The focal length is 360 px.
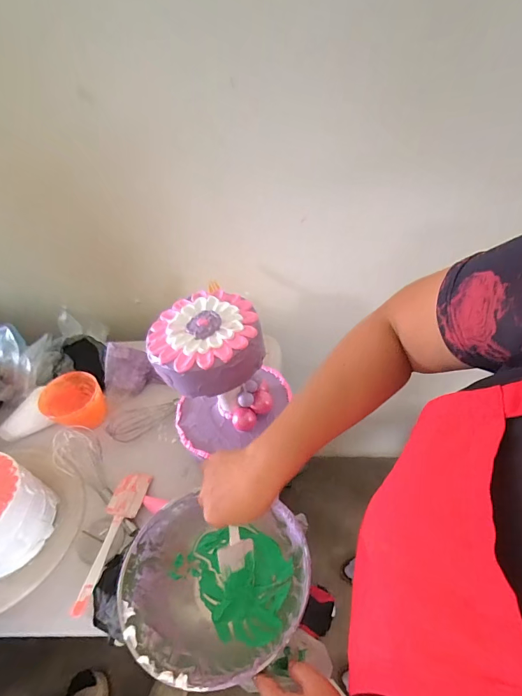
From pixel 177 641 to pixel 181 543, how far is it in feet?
0.43

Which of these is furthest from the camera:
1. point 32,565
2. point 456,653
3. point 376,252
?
point 376,252

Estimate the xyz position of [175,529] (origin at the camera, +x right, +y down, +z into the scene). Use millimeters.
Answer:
(-128, 277, 510)

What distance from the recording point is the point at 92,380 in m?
0.78

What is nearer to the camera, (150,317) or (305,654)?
(305,654)

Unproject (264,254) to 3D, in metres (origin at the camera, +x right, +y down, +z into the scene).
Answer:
(0.013, -0.172, 0.791)

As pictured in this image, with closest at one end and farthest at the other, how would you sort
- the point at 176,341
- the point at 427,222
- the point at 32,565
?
the point at 176,341, the point at 32,565, the point at 427,222

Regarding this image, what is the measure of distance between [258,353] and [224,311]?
0.07 meters

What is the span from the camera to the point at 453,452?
21.8cm

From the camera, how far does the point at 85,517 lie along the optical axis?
1.937 ft

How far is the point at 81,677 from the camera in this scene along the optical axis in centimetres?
95.7

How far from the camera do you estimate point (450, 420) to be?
0.23 m

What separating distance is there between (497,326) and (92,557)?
0.64 m

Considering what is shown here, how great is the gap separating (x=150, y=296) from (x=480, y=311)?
31.36 inches

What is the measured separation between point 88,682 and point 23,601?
0.77 m

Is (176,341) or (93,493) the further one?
(93,493)

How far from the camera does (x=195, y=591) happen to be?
0.48 metres

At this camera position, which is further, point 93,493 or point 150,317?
point 150,317

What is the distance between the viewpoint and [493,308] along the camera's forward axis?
0.25 metres

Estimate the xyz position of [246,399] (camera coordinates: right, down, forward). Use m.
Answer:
(-0.020, 0.090, 0.567)

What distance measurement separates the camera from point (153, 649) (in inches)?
15.42

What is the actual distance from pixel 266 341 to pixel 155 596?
21.96 inches

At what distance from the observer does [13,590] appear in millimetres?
531
